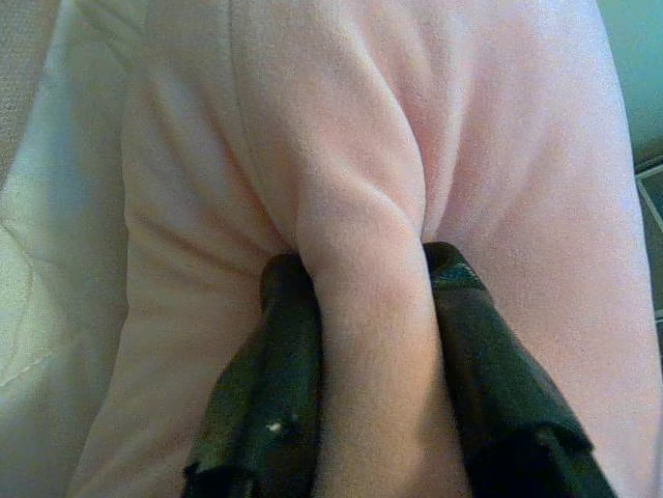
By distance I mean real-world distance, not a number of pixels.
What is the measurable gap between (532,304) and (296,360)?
0.196ft

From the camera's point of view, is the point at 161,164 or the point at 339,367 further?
the point at 161,164

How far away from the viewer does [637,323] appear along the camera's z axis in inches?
4.10

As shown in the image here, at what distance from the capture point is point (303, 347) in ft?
0.209

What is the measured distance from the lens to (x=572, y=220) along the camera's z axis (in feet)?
0.327

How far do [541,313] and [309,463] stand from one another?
6.3 centimetres

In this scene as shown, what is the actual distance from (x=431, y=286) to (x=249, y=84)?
0.050m

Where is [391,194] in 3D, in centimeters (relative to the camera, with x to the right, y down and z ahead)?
(1.0, -1.0, 7.7)

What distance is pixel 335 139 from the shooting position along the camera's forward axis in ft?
0.246

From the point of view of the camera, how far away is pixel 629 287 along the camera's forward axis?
0.104 metres

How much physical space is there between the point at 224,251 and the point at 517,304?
67 millimetres

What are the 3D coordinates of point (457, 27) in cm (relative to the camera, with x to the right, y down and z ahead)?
(2.5, -4.6, 8.7)

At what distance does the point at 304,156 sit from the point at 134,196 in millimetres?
54

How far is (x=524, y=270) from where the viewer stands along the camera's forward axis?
0.096m

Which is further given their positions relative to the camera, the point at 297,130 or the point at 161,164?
the point at 161,164

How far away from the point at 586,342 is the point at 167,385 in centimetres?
9.5

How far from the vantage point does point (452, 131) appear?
0.288 ft

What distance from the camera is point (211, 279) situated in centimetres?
10.0

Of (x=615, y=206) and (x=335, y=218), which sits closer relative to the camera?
(x=335, y=218)

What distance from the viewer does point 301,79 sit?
75 mm

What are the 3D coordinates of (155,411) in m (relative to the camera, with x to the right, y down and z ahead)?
(-0.039, 0.035, 0.092)
